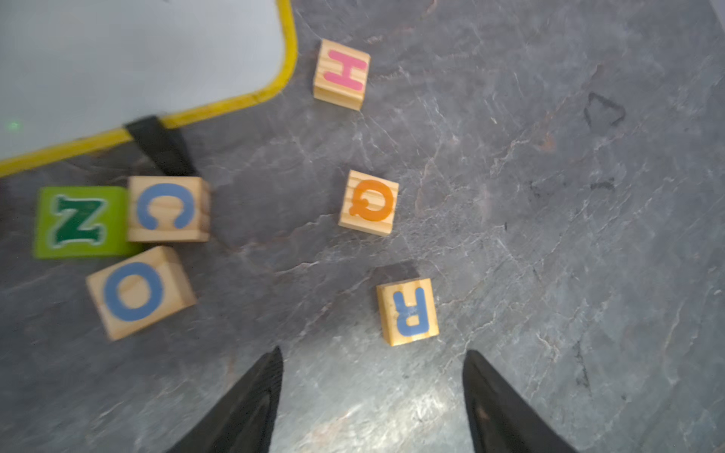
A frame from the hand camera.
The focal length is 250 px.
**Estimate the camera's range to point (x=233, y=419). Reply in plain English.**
It's about 65 mm away.

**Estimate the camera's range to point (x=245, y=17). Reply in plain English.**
It's about 105 mm away.

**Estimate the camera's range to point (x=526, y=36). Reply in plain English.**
It's about 213 mm away.

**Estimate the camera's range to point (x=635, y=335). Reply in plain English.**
It's about 193 mm away.

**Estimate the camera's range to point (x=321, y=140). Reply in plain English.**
It's about 159 mm away.

